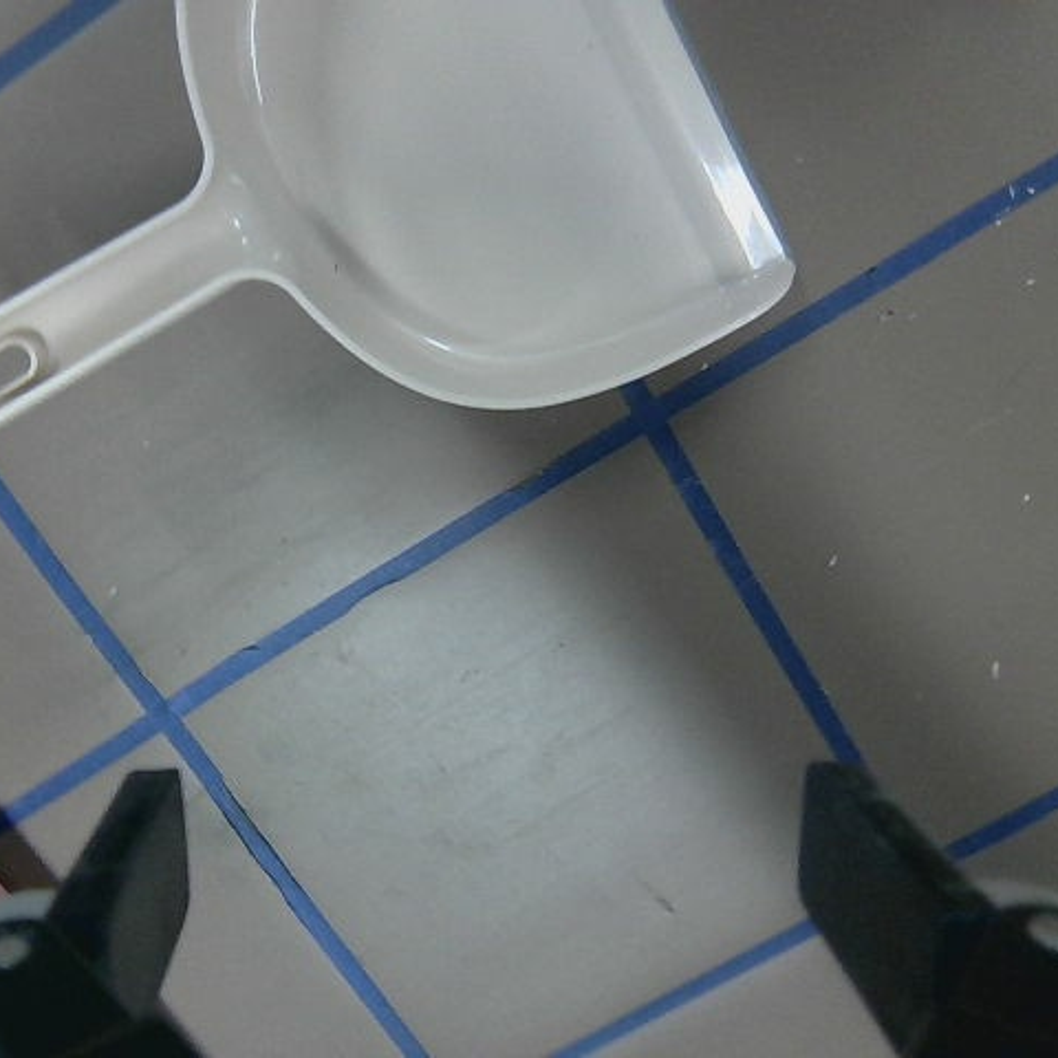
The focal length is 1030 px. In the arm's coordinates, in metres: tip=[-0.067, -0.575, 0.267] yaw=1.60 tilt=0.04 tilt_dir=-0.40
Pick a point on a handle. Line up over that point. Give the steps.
Handle: at (12, 358)
Spot straight below the gripper: (472, 466)
Error right in the image ≈ -0.148 m
Error up in the image ≈ 0.050 m
Image right, in the arm's axes = (cos(yaw), sin(yaw)) = (cos(1.60), sin(1.60)) = (-0.029, 1.000)
Image up, in the arm's axes = (-sin(yaw), cos(yaw)) = (-1.000, -0.029)
Move = error right × image right + error up × image up = -0.148 × (-0.029, 1.000) + 0.050 × (-1.000, -0.029) = (-0.046, -0.149) m
Goal = tip + move = (-0.067, -0.575) + (-0.046, -0.149) = (-0.113, -0.724) m
Distance to move = √((-0.046)² + (-0.149)²) = 0.156 m
Already lined up (within 0.02 m)? 0.156 ≥ 0.02, so no
